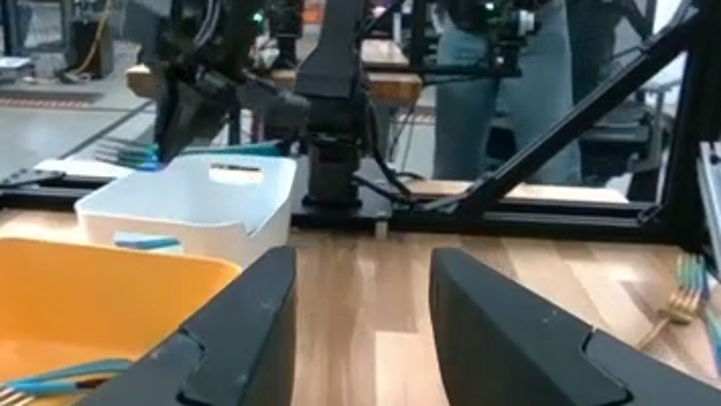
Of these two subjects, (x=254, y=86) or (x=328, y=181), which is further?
(x=328, y=181)

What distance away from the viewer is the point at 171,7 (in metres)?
0.410

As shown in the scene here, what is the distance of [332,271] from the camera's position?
2.002 feet

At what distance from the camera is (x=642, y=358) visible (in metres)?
0.072

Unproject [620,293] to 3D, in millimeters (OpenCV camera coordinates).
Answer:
(227, 78, 601)

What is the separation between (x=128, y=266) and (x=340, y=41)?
0.330m

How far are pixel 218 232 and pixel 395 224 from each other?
26.0 cm

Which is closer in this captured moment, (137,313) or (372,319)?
(137,313)

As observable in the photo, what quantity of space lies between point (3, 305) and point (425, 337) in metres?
0.307

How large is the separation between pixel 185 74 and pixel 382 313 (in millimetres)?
245

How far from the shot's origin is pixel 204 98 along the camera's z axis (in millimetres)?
480

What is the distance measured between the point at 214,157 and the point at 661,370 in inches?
24.43

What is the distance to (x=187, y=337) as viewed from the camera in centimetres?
7.2

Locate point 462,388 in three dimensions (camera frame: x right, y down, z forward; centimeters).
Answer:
(1.4, 2.5, 9.3)

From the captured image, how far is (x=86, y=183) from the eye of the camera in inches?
29.54

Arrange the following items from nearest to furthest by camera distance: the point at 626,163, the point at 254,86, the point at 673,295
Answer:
the point at 254,86
the point at 673,295
the point at 626,163

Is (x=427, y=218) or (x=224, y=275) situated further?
(x=427, y=218)

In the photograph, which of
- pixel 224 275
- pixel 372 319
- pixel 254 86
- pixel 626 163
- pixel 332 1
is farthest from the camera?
pixel 626 163

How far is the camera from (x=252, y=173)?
646mm

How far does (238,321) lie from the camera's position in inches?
3.03

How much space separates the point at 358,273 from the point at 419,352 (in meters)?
0.132

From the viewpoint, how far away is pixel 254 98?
1.525 feet

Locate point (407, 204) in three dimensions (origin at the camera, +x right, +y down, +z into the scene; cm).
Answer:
(4.9, 0.0, 72.4)
